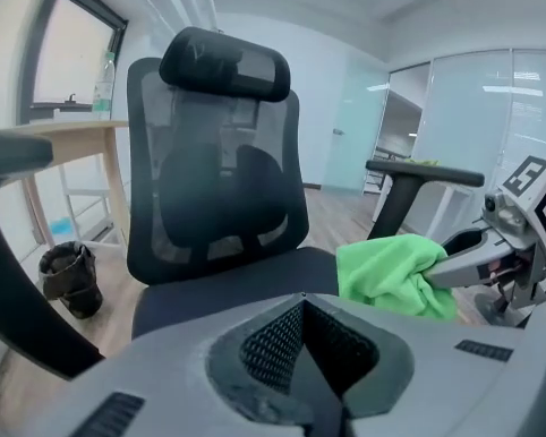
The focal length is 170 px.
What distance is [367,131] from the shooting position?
2.60 meters

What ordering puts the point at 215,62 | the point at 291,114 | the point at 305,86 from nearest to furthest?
1. the point at 215,62
2. the point at 291,114
3. the point at 305,86

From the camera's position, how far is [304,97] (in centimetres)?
232.1

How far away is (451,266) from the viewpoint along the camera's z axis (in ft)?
0.35

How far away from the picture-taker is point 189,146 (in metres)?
0.37

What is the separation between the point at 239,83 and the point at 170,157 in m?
0.28

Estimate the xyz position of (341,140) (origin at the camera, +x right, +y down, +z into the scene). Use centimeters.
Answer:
(117.3, -137.7, 266.1)

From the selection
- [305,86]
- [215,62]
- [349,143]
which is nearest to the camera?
[215,62]

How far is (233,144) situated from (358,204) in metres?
2.71

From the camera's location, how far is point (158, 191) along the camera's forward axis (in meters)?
0.33

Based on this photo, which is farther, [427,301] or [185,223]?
[185,223]

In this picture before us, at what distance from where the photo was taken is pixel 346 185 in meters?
3.03

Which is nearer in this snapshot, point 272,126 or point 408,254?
point 408,254

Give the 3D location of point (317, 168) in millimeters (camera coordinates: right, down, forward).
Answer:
(774, -896, 2855)

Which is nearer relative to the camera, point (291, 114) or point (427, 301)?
point (427, 301)

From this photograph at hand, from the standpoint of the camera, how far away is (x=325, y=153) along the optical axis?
2750 millimetres

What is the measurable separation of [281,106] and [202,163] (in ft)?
1.02

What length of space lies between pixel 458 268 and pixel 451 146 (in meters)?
2.40

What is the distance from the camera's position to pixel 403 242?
0.16 m

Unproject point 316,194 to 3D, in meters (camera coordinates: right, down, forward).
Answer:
(0.742, -0.422, 2.837)

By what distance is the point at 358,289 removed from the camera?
189mm

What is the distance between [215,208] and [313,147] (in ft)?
8.86

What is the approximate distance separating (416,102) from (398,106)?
0.39 m
